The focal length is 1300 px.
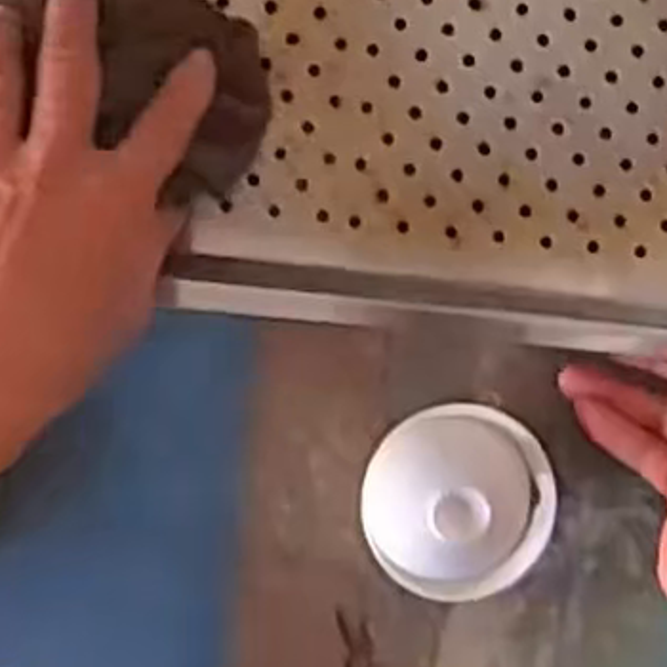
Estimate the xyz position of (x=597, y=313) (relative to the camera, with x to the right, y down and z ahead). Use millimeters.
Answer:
(117, -9, 571)

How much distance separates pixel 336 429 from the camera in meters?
0.599

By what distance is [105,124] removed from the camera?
50.2 centimetres

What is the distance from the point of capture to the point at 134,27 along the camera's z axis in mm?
539

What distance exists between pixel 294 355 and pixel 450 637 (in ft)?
0.496

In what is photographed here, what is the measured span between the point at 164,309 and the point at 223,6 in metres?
0.136

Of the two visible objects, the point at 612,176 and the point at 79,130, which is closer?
the point at 79,130

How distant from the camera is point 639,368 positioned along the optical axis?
569 mm

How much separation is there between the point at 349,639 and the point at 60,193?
25.2 centimetres

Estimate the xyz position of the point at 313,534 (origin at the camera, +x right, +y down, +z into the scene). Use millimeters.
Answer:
(-8, 91, 601)

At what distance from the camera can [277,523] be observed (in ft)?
1.968

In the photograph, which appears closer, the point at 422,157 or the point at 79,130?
the point at 79,130

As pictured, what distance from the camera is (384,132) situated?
22.05 inches

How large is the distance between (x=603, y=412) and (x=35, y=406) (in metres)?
0.243

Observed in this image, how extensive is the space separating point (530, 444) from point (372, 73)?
0.174m

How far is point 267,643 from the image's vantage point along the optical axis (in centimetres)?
59.7

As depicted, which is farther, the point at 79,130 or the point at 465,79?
the point at 465,79

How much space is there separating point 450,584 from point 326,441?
0.288 ft

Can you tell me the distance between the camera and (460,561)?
553 mm

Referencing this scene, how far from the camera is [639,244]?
56.1 centimetres

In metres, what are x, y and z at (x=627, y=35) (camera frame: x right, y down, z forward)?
(0.129, -0.130, 0.555)
